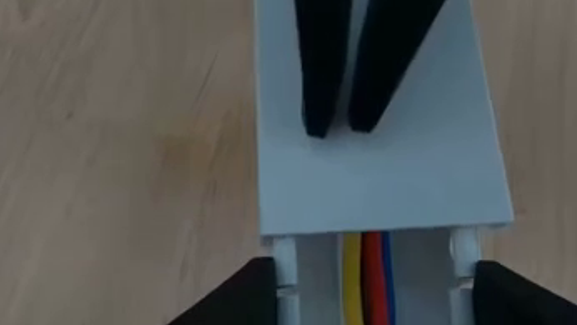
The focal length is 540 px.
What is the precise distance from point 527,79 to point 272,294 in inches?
4.89

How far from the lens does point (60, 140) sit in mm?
166

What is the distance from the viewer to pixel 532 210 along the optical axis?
0.157m

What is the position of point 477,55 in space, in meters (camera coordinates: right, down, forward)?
(0.042, -0.023, 0.119)

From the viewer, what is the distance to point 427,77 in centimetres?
11.6

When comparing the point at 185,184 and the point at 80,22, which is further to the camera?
the point at 80,22

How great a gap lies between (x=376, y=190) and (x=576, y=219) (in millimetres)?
84

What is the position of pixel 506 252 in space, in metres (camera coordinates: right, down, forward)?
(0.063, 0.026, 0.152)

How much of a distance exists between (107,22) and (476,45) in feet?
0.392

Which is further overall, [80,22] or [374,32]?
[80,22]

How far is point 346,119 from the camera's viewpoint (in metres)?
0.112

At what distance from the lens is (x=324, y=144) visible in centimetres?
11.0

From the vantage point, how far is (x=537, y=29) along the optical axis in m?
0.180

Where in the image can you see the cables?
(371, 315)

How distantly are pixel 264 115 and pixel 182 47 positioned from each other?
7.7 cm

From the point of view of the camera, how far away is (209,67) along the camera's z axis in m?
0.175

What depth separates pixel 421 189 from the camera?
10.7 centimetres

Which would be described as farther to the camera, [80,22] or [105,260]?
[80,22]
